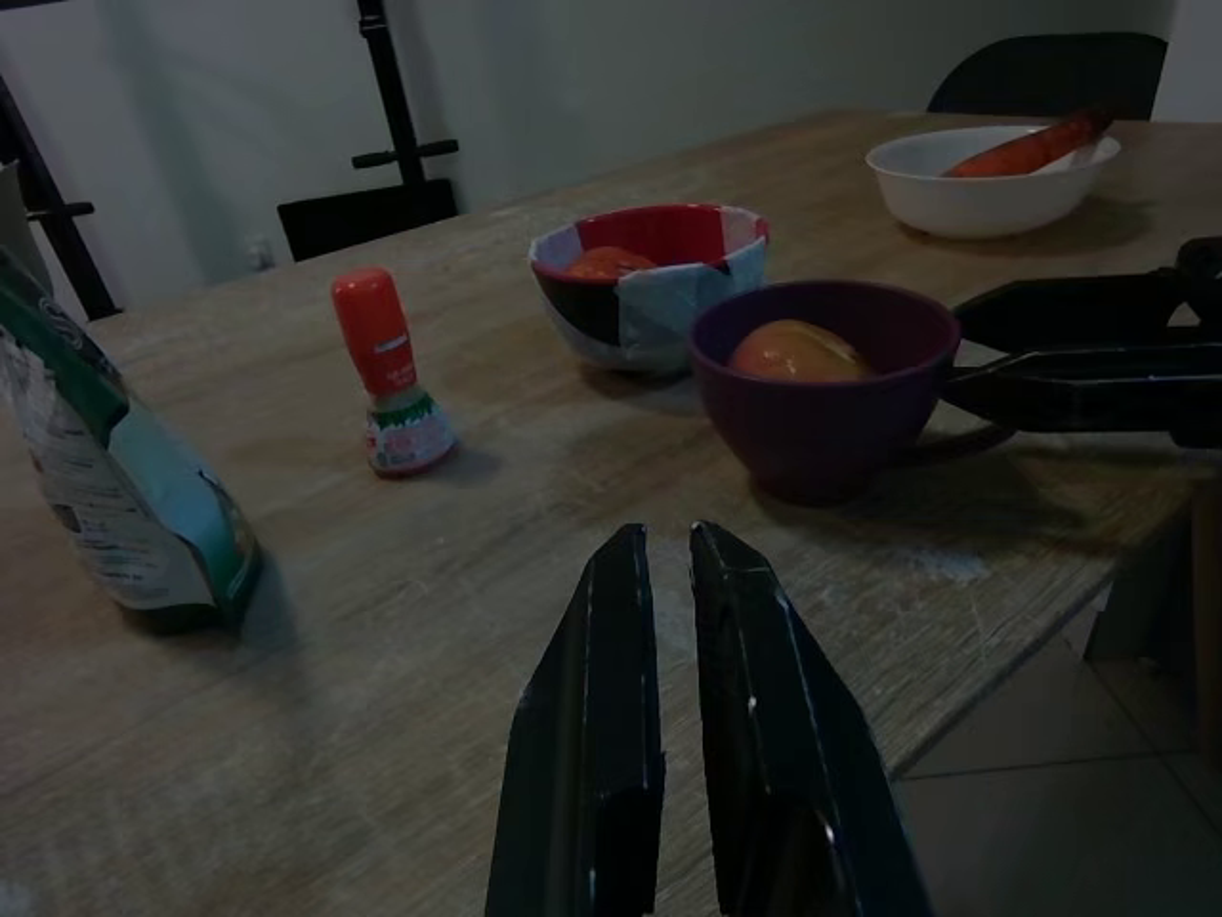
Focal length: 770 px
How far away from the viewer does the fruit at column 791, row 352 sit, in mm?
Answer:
Close to 297 millimeters.
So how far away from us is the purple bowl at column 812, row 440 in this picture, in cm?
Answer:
That's 27.0 centimeters.
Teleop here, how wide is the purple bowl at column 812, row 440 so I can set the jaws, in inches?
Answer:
Close to 3.2 inches.
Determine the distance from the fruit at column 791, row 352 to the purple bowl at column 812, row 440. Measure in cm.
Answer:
They're about 4.4 centimeters apart.
